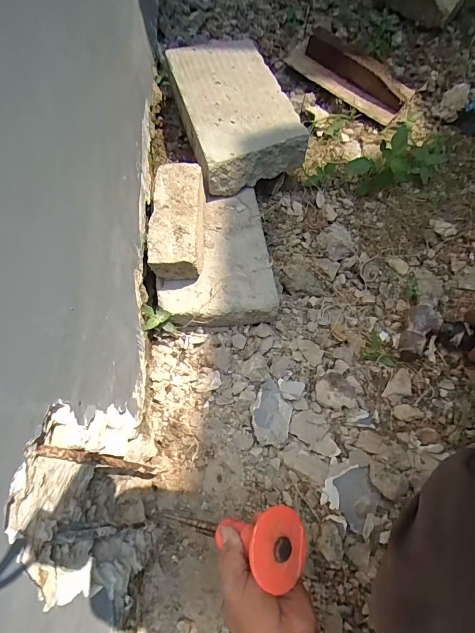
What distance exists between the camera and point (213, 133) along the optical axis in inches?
26.42

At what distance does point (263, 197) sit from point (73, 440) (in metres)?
0.602

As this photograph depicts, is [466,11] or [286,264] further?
[466,11]

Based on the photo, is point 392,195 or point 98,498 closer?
point 98,498

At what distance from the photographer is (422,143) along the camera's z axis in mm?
827

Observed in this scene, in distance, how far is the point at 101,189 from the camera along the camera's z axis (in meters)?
0.472

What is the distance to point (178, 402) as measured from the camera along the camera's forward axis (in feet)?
2.088

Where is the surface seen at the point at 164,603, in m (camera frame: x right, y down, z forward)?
(-0.102, 0.402, 0.526)

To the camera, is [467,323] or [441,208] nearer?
[467,323]

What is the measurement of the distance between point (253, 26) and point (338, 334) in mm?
863

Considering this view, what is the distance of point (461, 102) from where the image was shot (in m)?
0.809

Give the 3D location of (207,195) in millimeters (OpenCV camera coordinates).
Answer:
(-56, -224, 697)

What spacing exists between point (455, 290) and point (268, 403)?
0.394 metres

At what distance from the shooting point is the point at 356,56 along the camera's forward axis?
82.2 centimetres

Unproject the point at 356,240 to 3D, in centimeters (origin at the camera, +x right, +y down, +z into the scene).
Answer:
(23.3, -14.9, 73.9)

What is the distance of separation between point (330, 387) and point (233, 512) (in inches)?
9.72

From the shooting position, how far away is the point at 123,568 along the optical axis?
44.8 cm

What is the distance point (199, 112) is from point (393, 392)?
61.4 cm

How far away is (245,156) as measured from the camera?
656mm

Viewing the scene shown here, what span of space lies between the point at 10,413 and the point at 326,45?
954mm

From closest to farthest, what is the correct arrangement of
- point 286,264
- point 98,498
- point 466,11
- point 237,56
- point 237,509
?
1. point 98,498
2. point 237,509
3. point 286,264
4. point 237,56
5. point 466,11

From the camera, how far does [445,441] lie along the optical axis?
0.570 m

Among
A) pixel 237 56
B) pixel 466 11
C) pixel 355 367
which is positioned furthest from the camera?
pixel 466 11
